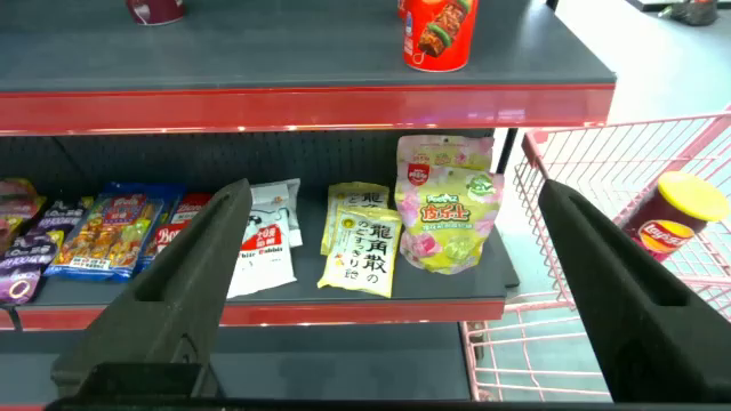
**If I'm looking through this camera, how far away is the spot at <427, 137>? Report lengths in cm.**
Around 64.6 cm

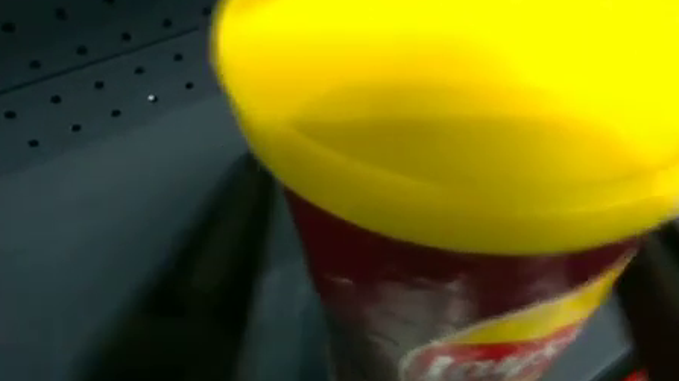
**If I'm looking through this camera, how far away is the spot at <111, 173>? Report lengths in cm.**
Around 32.5 cm

